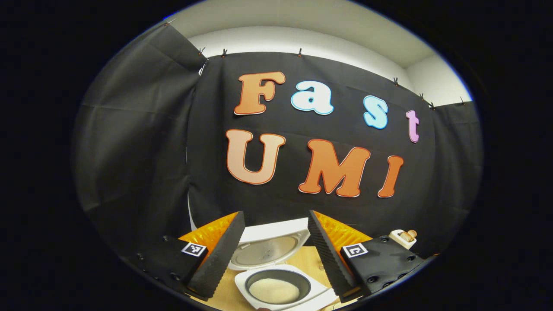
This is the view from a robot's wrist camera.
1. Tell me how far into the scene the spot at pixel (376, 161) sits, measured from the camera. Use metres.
approximately 0.639 metres
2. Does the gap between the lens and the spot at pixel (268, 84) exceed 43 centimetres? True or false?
true
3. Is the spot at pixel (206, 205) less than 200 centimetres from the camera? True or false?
true
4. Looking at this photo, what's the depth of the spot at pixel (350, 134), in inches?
approximately 25.6 inches
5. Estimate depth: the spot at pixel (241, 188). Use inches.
approximately 27.4 inches
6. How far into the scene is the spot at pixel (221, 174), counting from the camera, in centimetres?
approximately 72.1 centimetres
